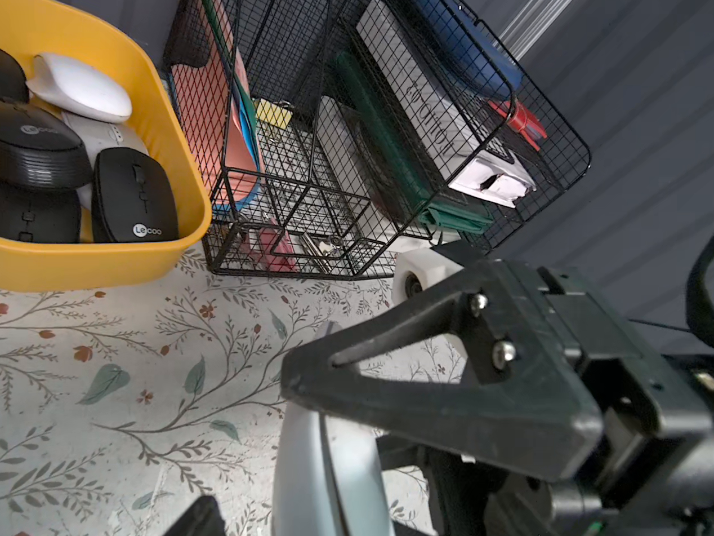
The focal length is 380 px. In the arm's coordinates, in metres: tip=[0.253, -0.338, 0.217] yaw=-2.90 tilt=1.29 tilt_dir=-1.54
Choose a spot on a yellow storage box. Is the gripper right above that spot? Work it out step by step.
Yellow storage box: pixel (57, 265)
Where the gripper would land: (351, 512)
Offset right in the image ≈ -0.120 m
Offset up in the image ≈ 0.146 m
Image right, in the arm's axes = (cos(yaw), sin(yaw)) = (cos(-2.90), sin(-2.90)) = (-0.971, -0.239)
Image up, in the arm's axes = (-sin(yaw), cos(yaw)) = (0.239, -0.971)
Move = offset right * image right + offset up * image up = -0.120 * (-0.971, -0.239) + 0.146 * (0.239, -0.971) = (0.151, -0.113) m
Goal = tip + move = (0.253, -0.338) + (0.151, -0.113) = (0.404, -0.451) m
Distance to move = sqrt(0.151^2 + (-0.113)^2) = 0.189 m
Lined up (within 0.02 m)? 0.189 >= 0.02, so no
